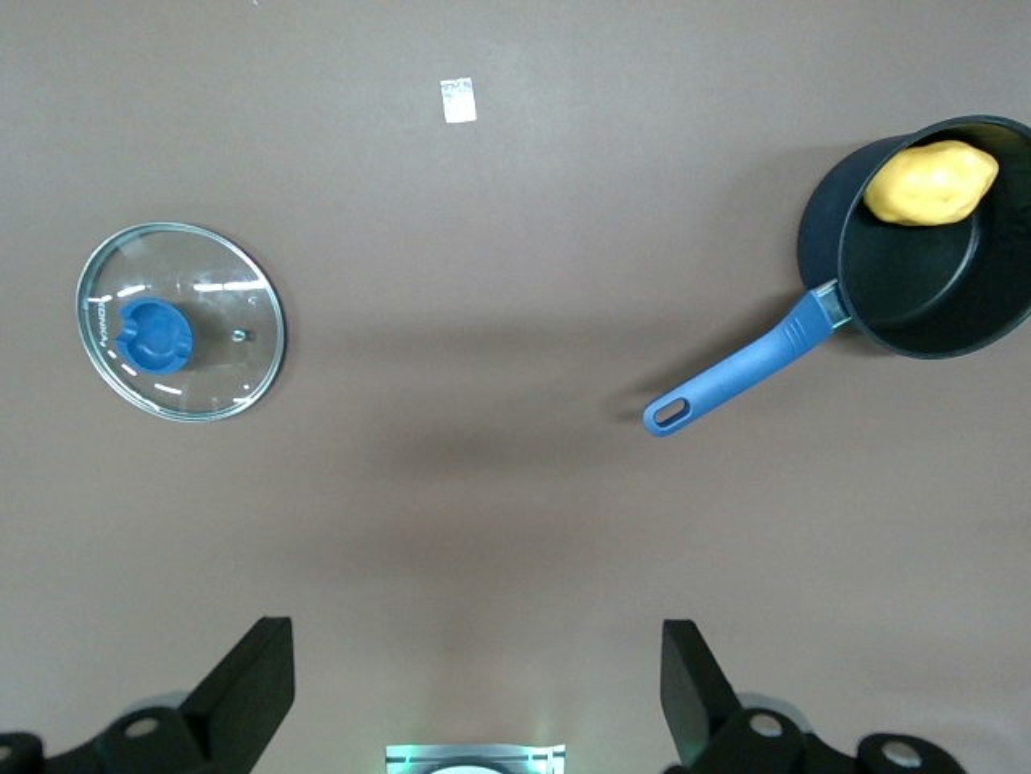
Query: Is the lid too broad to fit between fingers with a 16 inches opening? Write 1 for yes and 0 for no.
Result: 0
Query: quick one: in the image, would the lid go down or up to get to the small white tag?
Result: up
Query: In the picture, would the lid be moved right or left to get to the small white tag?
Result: right
